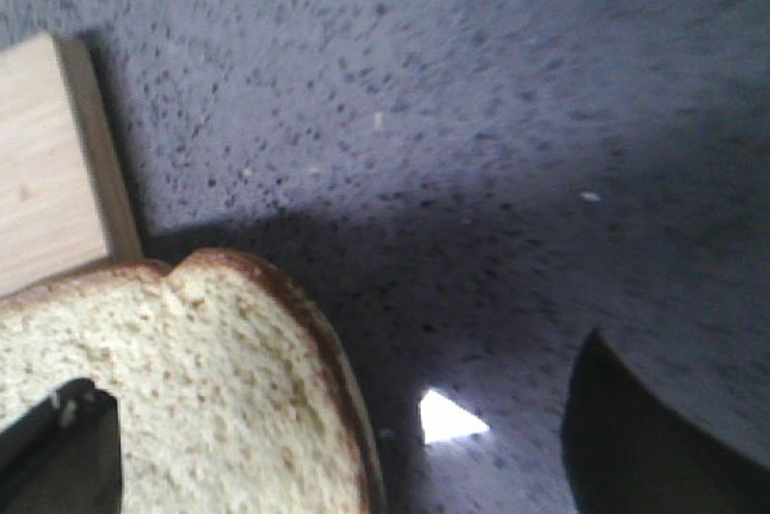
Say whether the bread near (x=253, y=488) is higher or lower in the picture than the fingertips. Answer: Lower.
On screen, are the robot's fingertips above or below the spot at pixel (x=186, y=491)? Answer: Above.
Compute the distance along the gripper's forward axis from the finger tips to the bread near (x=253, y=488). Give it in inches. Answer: 1.2 in.
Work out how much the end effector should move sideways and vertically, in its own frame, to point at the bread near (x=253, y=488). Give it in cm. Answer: Left 1.9 cm / down 4.0 cm.
